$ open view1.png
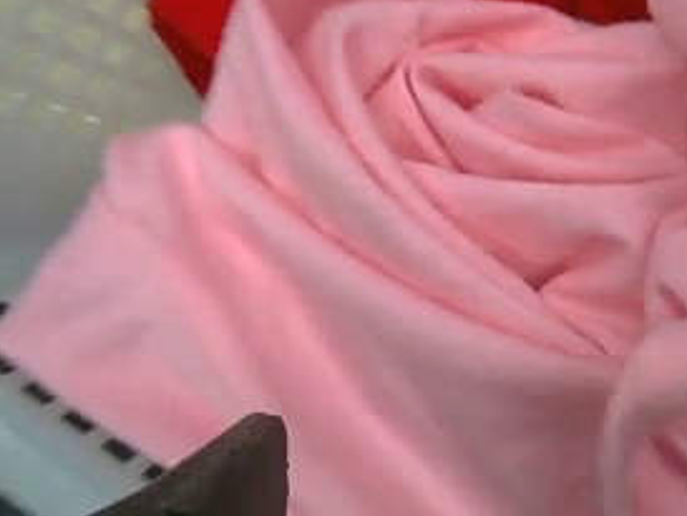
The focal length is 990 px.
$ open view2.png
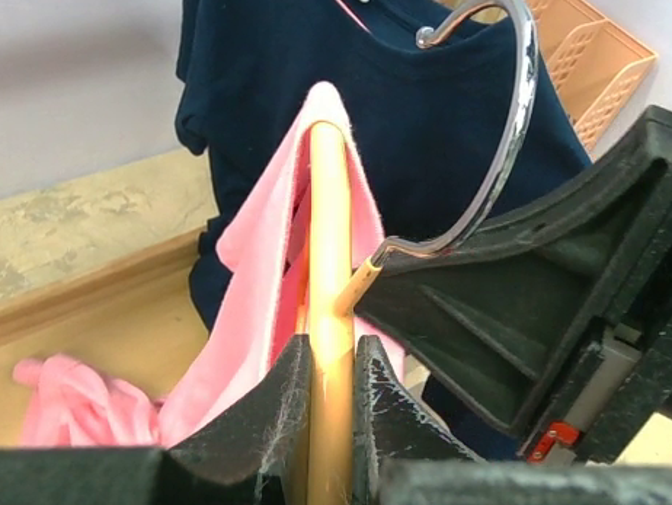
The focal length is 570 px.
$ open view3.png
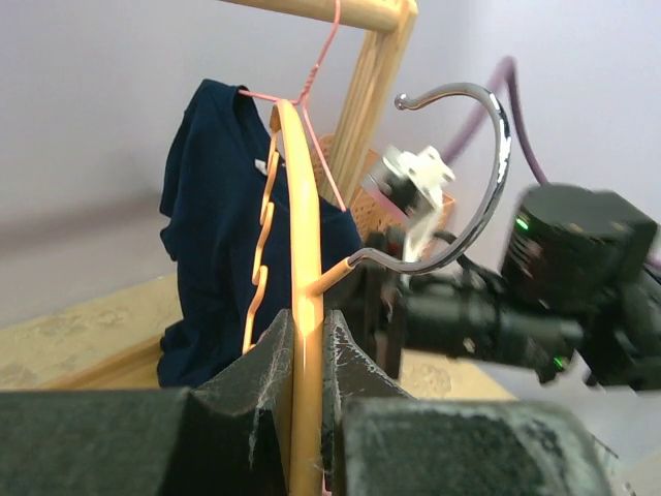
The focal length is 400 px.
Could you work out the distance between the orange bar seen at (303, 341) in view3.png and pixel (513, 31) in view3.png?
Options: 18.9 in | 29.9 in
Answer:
29.9 in
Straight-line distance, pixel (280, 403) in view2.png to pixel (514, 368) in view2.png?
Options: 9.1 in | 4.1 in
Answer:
4.1 in
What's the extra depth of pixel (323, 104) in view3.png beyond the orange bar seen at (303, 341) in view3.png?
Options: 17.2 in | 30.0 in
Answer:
30.0 in
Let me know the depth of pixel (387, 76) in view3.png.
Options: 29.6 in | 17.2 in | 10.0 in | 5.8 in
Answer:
17.2 in
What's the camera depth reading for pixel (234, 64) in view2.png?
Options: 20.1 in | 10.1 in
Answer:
20.1 in
